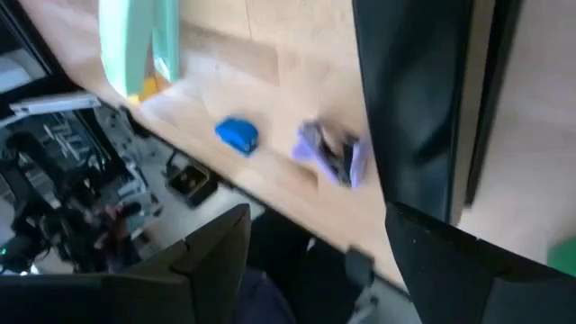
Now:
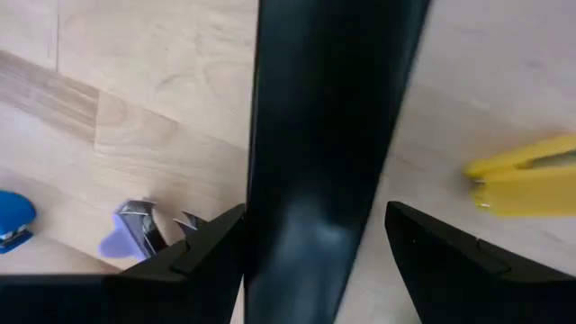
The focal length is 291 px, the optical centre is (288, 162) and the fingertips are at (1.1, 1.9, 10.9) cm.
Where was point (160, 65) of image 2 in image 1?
[310, 20]
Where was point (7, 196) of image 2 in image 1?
[242, 123]
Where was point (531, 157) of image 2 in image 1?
out of view
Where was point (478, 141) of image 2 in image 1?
out of view
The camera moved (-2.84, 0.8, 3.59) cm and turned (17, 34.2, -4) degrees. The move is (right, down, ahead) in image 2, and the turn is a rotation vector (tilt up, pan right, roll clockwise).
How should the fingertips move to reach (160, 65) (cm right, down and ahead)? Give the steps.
Match in image 1: (310, 20)
Lens distortion: small
Corrected for the turn = (310, 20) rotated by (-17, -34.2, 4) degrees = (135, 102)
Disparity in y = 102 - 65 = 37 px
Pixels from centre = 102 - 162 = -60 px
Depth = (focal length * move down - pixels from centre * move ahead) / disparity = (291 * 0.8 - (-60) * 3.59) / 37 = (232.8 - (-215.4)) / 37 = 448.2 / 37 = 12.1 cm
Right of the camera = (x - centre x) * depth / focal length = (160 - 288) * 12.1 / 291 = -5.3 cm
Down from the camera = (y - centre y) * depth / focal length = (65 - 162) * 12.1 / 291 = -4.0 cm
From the fingertips = (right, down, depth) - fingertips = (-5.3, -4.0, 12.1) - (1.1, 1.9, 10.9) = (-6.4, -5.9, 1.2) cm
Is that point where the fingertips would close? no
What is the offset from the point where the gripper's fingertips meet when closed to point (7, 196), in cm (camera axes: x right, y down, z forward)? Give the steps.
Match in image 1: (242, 123)
Lens distortion: small
Corrected for the turn = (242, 123) rotated by (-17, -34.2, 4) degrees = (14, 203)
Disparity in x = 14 - 7 = 7 px, too small to triangulate
Depth ~ 14.9 cm
Right of the camera = (x - centre x) * depth / focal length = (7 - 288) * 14.9 / 291 = -14.4 cm
Down from the camera = (y - centre y) * depth / focal length = (196 - 162) * 14.9 / 291 = 1.7 cm
From the fingertips = (right, down, depth) - fingertips = (-14.4, 1.7, 14.9) - (1.1, 1.9, 10.9) = (-15.5, -0.2, 4.0) cm
Is that point where the fingertips would close? no
